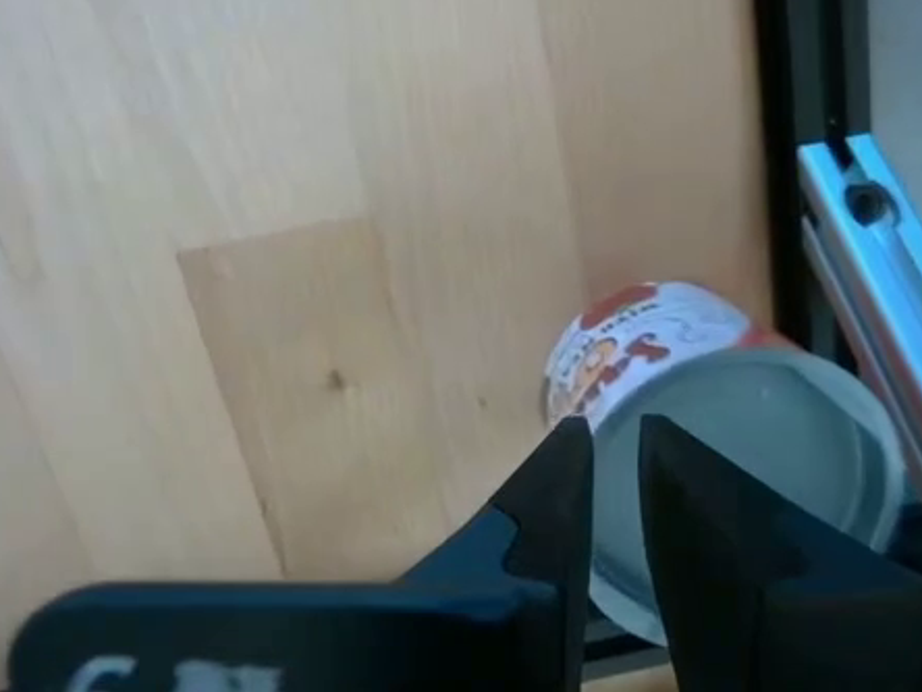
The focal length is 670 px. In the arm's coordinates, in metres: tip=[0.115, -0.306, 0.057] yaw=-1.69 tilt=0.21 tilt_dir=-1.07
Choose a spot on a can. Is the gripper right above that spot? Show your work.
Can: at (744, 435)
Going straight down, the gripper lands at: (558, 375)
Offset right in the picture ≈ 0.032 m
Offset up in the picture ≈ -0.006 m
Picture right, in the arm's axes = (cos(yaw), sin(yaw)) = (cos(-1.69), sin(-1.69)) = (-0.119, -0.993)
Picture up, in the arm's axes = (-sin(yaw), cos(yaw)) = (0.993, -0.119)
Move = offset right × picture right + offset up × picture up = 0.032 × (-0.119, -0.993) + (-0.006) × (0.993, -0.119) = (-0.010, -0.031) m
Goal = tip + move = (0.115, -0.306) + (-0.010, -0.031) = (0.105, -0.337) m
Distance to move = √((-0.010)² + (-0.031)²) = 0.033 m
Lined up (within 0.02 m)? 0.033 ≥ 0.02, so no
